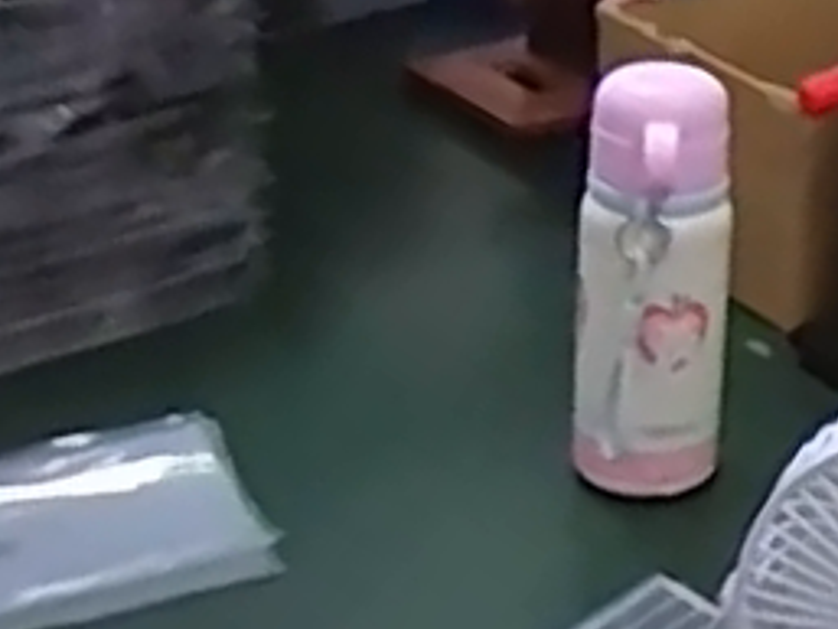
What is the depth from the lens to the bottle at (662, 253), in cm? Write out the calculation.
Edge pixels: (662, 61), (645, 500)
Physical span across the view ≈ 21.4 cm
Span in the image = √((662 − 645)² + (500 − 61)²) = 439 px
Focal length ≈ 1910 px
Distance = focal length × physical span ÷ span in the image = 1910 × 21.4 ÷ 439 = 93.1 cm
